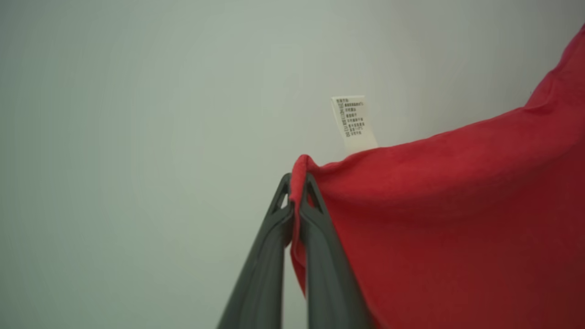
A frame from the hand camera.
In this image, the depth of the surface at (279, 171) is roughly 0.389 m.
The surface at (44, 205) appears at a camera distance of 0.342 m.
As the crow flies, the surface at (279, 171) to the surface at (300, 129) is 0.088 m.
